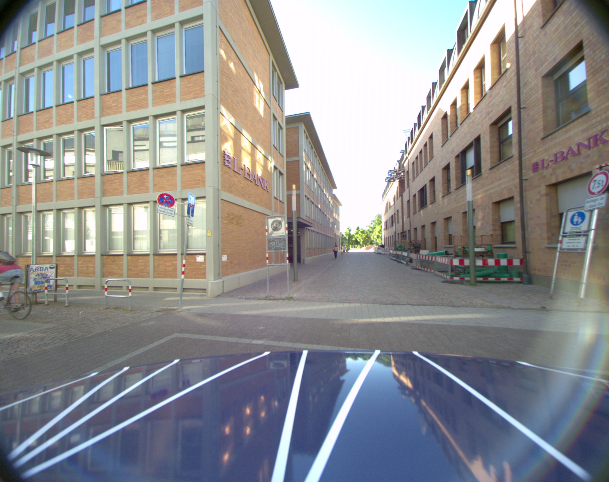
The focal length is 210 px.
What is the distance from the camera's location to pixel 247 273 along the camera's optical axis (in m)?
9.61

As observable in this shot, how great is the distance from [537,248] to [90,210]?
679 inches

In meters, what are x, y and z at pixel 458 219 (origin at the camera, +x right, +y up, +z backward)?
(9.84, 1.51, -13.75)

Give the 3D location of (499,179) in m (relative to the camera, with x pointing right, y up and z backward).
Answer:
(8.77, 2.89, -9.68)

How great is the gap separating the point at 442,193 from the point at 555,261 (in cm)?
1046

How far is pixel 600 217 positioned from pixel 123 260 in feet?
49.4

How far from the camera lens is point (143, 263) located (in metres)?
7.99

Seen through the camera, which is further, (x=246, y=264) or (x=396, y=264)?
(x=396, y=264)

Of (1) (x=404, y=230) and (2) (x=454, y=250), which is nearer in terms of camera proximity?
(2) (x=454, y=250)

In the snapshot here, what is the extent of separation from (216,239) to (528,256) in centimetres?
1147

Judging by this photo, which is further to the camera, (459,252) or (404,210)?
(404,210)

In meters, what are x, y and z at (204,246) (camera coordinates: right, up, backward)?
(-3.42, -0.09, -7.22)

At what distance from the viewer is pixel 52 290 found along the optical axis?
6.95 metres

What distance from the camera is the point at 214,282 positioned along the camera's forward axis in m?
7.30

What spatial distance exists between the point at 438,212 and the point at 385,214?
34519mm

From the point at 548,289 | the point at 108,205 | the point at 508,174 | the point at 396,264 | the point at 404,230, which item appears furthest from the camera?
the point at 404,230

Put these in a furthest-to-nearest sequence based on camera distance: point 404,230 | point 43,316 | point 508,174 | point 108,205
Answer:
point 404,230
point 508,174
point 108,205
point 43,316

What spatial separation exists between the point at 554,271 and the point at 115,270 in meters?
15.7

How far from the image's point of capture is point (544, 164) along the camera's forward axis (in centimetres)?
729

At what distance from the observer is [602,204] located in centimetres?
500

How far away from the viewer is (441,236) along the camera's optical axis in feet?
54.9

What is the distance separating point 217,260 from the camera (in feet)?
24.6

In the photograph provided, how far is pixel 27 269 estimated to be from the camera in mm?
6513
